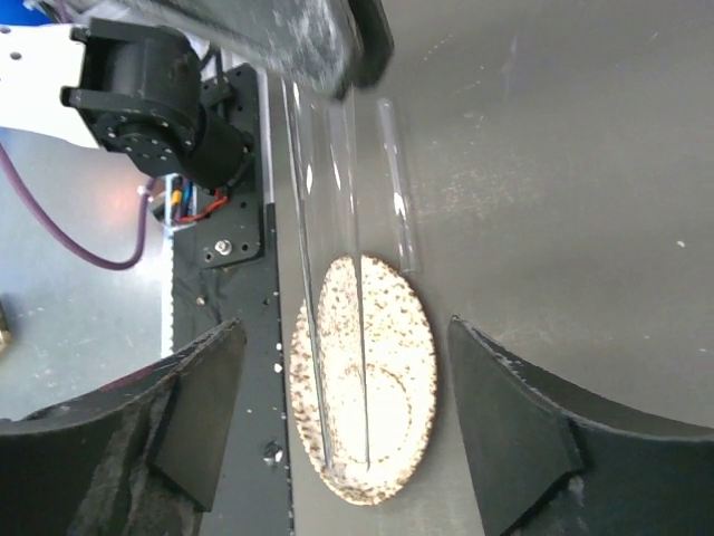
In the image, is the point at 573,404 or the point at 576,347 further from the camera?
the point at 576,347

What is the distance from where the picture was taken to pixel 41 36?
27.2 centimetres

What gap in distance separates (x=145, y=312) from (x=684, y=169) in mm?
448

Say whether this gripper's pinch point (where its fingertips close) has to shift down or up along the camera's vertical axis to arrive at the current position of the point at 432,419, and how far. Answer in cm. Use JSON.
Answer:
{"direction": "down", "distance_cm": 7.7}

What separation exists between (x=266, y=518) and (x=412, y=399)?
0.150m

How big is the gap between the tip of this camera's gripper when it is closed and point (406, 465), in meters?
0.180

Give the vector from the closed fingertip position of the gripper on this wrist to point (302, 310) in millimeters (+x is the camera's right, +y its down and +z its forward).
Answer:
(-39, 11, 197)

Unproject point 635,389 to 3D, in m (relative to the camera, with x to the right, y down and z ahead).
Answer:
(0.165, 0.070, 0.257)

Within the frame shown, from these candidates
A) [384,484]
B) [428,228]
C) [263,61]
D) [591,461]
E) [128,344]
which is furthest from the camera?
[128,344]

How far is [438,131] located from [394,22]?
11.7 cm

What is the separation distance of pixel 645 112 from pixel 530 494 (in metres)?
0.294

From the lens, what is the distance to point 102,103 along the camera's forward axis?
269 millimetres

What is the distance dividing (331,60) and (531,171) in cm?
25.3

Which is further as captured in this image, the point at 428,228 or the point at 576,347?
the point at 428,228

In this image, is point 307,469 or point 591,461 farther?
point 307,469

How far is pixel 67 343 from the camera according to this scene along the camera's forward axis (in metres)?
0.456

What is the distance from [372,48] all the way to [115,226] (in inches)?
17.28

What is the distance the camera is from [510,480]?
0.302 feet

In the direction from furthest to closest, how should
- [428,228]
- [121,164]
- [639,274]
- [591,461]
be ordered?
[121,164] → [428,228] → [639,274] → [591,461]

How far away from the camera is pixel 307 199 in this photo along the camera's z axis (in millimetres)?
374

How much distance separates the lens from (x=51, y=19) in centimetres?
56.0

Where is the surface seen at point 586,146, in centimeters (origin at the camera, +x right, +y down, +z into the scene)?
(15.5, -8.4, 29.4)

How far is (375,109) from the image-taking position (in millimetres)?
366

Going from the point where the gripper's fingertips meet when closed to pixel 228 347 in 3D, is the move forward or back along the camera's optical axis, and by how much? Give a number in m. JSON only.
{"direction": "back", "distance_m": 0.020}

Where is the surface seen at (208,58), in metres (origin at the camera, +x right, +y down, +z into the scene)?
(-0.157, -0.225, 0.458)

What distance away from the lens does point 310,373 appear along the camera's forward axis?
1.106 ft

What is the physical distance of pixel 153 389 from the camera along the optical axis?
8.7 centimetres
